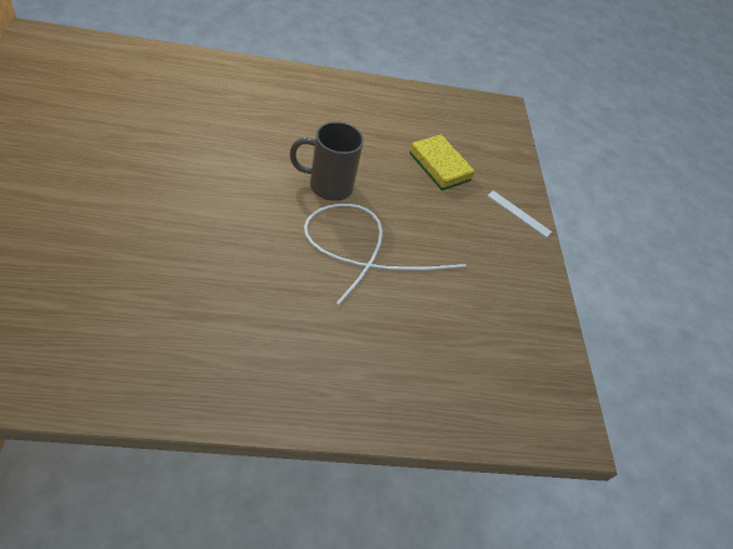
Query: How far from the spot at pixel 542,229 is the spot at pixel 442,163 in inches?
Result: 8 inches.
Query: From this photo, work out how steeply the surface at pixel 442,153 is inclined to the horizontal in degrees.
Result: 0°.
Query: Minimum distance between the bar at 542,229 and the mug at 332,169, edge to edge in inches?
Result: 9 inches.
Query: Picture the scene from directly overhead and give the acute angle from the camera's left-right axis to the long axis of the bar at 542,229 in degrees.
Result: 41°.
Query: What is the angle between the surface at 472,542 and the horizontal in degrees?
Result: 0°.
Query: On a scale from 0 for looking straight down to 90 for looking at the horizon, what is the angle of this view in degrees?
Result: 39°.
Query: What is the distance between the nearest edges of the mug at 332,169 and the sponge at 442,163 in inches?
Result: 5 inches.
